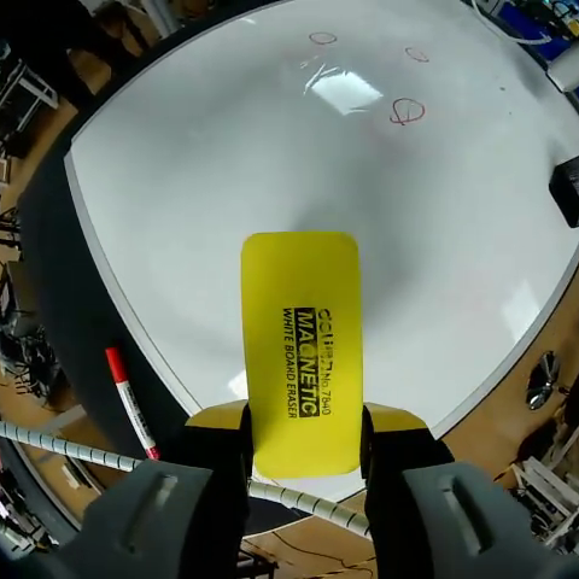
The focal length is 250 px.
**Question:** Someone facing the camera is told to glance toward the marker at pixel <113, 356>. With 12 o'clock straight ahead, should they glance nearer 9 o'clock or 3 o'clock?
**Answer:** 3 o'clock

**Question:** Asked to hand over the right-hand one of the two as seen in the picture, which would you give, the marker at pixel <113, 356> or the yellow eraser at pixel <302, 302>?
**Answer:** the yellow eraser

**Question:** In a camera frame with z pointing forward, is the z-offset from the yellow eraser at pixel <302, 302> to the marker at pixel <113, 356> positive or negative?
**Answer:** positive

